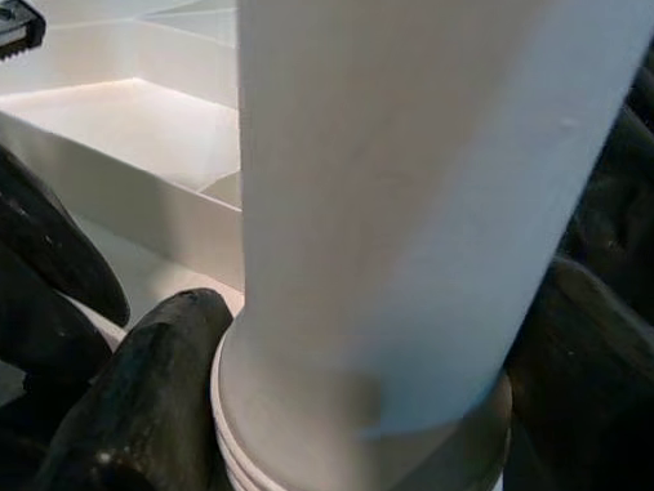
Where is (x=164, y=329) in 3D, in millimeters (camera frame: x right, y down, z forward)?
(-22, 11, 71)

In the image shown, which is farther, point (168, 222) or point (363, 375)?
point (168, 222)

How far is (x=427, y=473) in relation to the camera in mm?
68

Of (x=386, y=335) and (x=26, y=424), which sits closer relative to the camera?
(x=386, y=335)

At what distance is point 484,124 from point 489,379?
36mm

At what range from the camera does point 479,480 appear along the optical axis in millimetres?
70

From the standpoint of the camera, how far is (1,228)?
114mm

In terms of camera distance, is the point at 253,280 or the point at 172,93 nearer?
the point at 253,280

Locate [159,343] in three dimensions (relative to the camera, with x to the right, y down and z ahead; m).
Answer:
(-0.022, 0.013, 0.067)

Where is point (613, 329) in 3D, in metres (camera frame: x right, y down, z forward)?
(0.034, 0.010, 0.065)

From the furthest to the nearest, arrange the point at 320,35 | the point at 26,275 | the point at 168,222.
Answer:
the point at 168,222 → the point at 26,275 → the point at 320,35

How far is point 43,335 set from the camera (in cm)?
10.5

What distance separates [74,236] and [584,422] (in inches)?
4.31

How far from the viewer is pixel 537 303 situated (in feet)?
0.234

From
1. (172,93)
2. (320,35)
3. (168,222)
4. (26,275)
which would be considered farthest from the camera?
(172,93)

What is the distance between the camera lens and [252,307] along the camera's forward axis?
0.064 meters

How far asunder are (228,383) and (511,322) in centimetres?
3.7

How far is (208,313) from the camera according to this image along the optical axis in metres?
0.080

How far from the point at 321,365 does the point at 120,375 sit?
2.4cm

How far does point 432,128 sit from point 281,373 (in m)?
0.034

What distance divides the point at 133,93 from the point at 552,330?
306mm

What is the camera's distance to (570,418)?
65 millimetres

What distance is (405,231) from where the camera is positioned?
0.173 feet
